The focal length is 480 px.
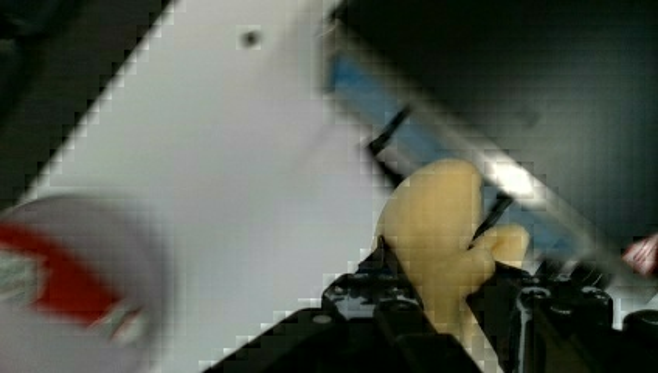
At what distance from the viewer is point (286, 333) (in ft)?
0.33

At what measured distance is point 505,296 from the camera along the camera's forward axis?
13.9 cm

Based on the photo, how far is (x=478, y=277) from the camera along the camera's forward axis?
148 mm

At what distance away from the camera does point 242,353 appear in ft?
0.30

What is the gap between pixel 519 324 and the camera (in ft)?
0.42

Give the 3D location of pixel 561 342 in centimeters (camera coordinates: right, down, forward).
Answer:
(5.0, 3.6, 10.7)

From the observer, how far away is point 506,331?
137 millimetres

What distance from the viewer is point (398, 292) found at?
0.12 metres

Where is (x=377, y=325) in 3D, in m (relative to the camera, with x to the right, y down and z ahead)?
(0.009, 0.032, 0.106)

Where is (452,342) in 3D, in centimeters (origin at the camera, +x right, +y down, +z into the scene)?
(2.1, 3.0, 8.8)

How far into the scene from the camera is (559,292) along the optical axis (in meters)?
0.12

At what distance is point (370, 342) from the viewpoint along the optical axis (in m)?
0.11
